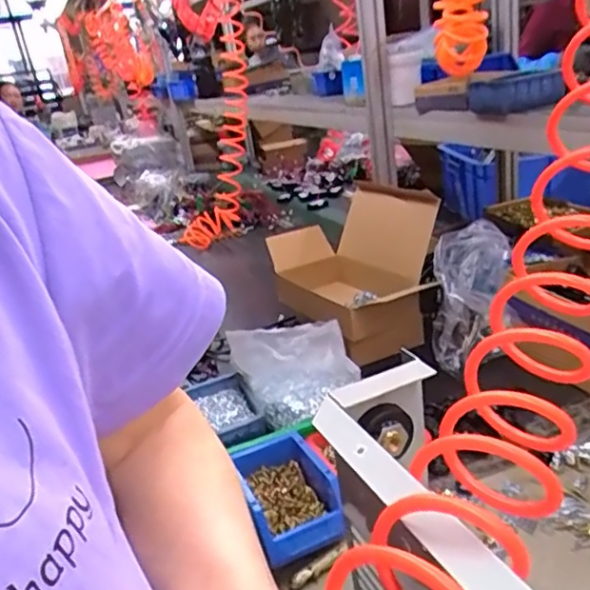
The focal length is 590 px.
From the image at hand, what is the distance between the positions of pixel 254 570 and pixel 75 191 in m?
0.22

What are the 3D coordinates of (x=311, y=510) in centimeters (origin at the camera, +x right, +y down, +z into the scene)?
(2.0, 26.2, 71.8)

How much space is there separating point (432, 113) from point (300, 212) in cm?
100.9

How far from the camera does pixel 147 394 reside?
0.34 meters

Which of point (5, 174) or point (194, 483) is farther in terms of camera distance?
point (194, 483)

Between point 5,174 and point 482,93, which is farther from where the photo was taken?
point 482,93

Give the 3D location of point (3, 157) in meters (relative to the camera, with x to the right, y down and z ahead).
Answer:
(-0.127, -0.060, 0.257)

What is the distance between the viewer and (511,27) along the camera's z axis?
1.52 meters

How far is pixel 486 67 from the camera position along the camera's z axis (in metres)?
1.25

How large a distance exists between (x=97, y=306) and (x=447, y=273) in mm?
793

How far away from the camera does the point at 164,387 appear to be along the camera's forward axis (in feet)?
1.16

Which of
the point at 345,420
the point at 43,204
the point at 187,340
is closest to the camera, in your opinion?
the point at 43,204

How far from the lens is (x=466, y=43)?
890mm

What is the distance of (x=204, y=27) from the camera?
7.779ft

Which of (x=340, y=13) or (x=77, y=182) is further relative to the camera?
(x=340, y=13)

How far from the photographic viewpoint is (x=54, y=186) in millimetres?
273

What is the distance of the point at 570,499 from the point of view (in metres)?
0.70

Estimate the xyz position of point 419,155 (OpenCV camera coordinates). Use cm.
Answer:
(44.5, -50.0, 211.8)

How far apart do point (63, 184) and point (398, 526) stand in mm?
236

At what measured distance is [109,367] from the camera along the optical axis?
0.32 m

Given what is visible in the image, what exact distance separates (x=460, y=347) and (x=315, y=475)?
0.39 metres

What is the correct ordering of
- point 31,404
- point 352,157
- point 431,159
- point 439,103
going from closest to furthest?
1. point 31,404
2. point 439,103
3. point 431,159
4. point 352,157

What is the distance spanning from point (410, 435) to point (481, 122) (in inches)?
29.96
